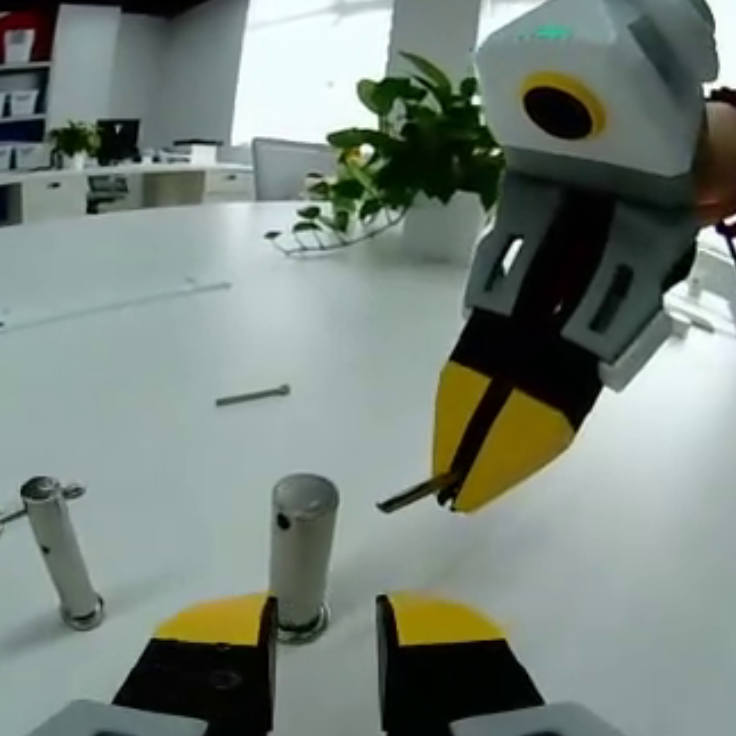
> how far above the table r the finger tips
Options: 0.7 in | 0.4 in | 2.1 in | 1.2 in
2.1 in
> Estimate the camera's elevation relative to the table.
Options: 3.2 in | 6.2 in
6.2 in
